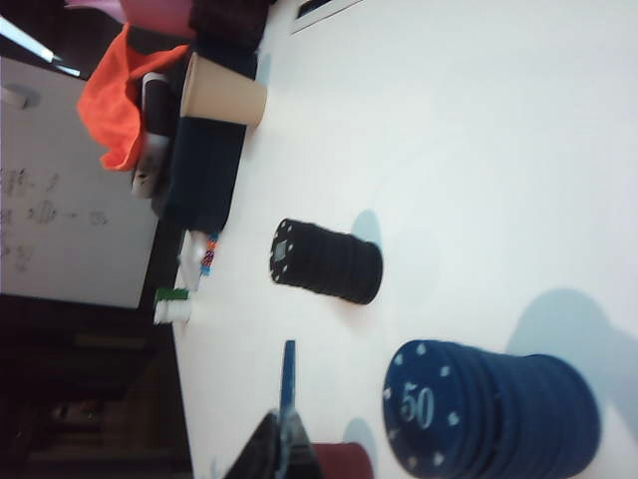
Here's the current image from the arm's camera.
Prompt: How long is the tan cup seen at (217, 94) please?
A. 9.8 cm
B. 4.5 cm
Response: A.

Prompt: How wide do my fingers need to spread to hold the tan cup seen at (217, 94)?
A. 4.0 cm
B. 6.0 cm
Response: B.

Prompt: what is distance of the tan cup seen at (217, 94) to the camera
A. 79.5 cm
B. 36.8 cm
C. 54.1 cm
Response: C.

